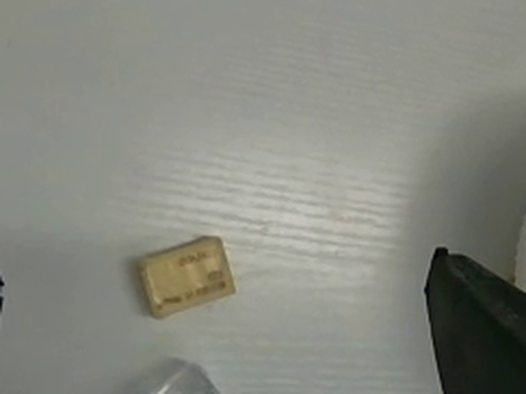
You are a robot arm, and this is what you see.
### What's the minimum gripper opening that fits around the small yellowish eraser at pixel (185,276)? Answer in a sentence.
The span of the small yellowish eraser at pixel (185,276) from edge to edge is 32 mm.

